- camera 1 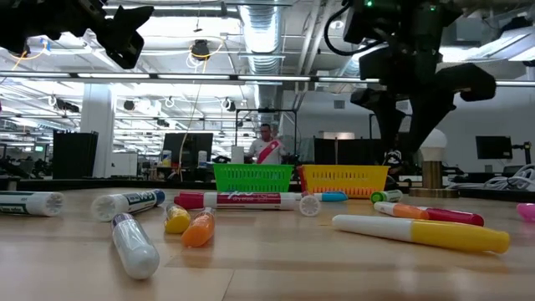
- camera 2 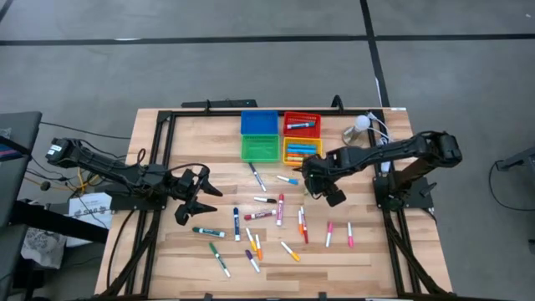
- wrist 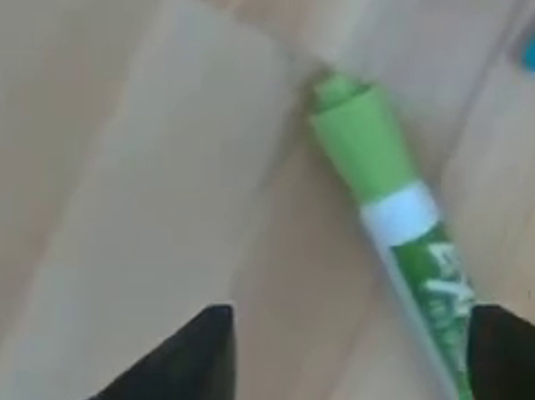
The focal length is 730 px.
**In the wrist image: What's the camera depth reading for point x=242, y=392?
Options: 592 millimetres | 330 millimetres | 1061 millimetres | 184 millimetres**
184 millimetres

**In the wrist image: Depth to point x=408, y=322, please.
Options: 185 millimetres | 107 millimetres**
185 millimetres

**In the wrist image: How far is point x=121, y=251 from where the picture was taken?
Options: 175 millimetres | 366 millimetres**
175 millimetres

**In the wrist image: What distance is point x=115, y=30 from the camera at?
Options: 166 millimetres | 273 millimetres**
166 millimetres

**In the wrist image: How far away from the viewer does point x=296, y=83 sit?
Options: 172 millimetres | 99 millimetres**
172 millimetres

